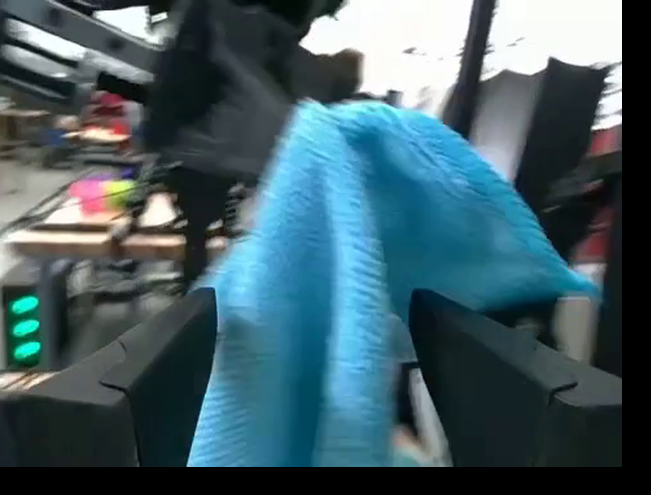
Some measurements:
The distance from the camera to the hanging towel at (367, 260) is 4.0 inches.
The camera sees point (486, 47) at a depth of 23.1 inches.
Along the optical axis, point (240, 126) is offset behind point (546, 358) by 3.0 inches.
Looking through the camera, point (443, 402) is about 3.6 inches away.
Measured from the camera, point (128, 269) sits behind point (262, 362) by 97.9 inches.
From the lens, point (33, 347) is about 72.5 inches away.
